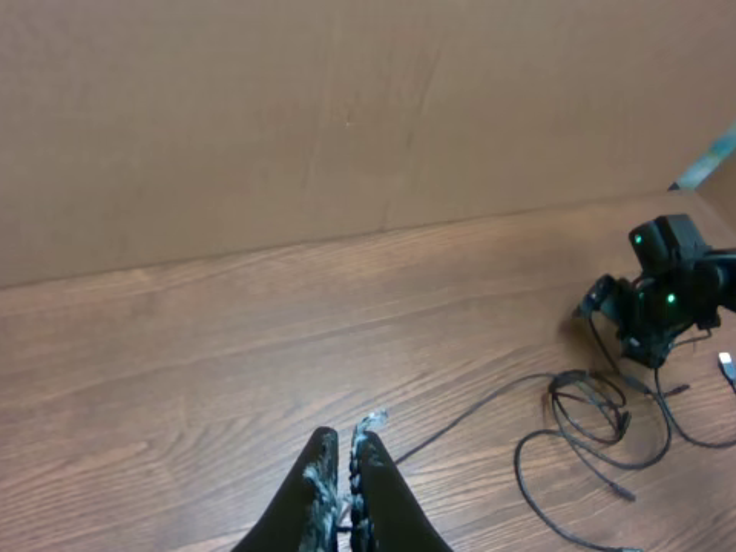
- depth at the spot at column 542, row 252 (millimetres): 887
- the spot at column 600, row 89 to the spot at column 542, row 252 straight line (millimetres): 275
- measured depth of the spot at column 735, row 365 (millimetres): 815
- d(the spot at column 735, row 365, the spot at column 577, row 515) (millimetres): 417
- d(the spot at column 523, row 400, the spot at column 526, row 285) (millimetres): 210
